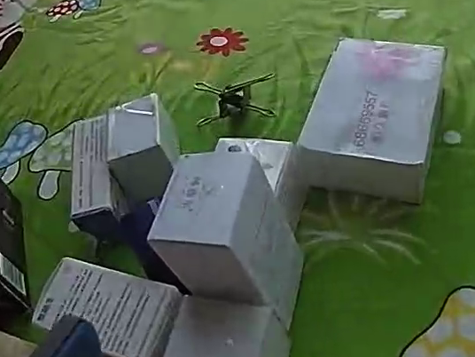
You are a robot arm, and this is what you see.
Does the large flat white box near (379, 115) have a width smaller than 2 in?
no
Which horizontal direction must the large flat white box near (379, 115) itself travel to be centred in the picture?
left
